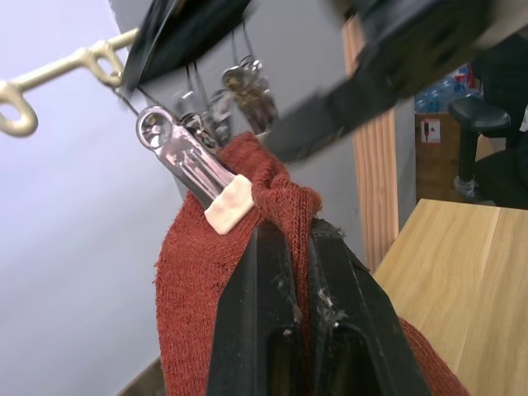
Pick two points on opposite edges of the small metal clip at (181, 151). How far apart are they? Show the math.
Physical size: about 1.7 cm
Edges: (166, 168), (195, 137)
Apparent size = sqrt((195 - 166)^2 + (168 - 137)^2) = 42 px
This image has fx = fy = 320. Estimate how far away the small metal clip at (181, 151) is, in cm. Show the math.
Depth = focal length * physical size / apparent size = 320 * 1.7 / 42 = 13.0 cm
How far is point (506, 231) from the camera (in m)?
0.375
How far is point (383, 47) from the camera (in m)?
0.091
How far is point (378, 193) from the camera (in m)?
0.388
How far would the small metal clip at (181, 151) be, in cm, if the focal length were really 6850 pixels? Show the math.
Depth = focal length * physical size / apparent size = 6850 * 1.7 / 42 = 277.3 cm
